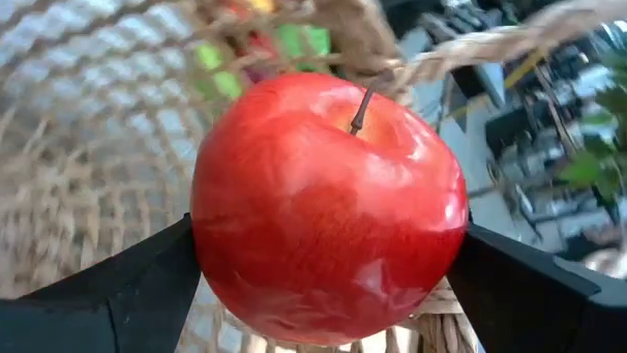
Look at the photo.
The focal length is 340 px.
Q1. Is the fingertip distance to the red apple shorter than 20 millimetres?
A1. nope

